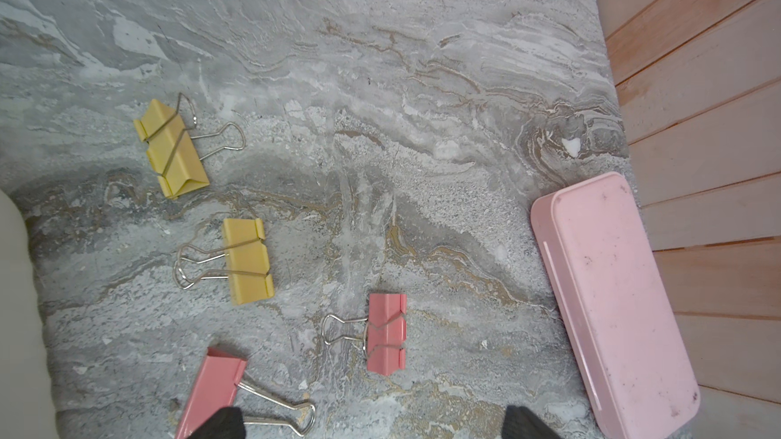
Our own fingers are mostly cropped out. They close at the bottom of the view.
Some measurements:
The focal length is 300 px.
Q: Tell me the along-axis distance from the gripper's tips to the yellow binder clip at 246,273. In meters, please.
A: 0.099
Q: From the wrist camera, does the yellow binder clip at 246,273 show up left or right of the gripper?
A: left
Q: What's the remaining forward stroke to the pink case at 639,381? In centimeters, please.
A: 11.0
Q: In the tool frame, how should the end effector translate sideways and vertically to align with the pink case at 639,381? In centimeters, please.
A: 21.2 right, then 10.6 down
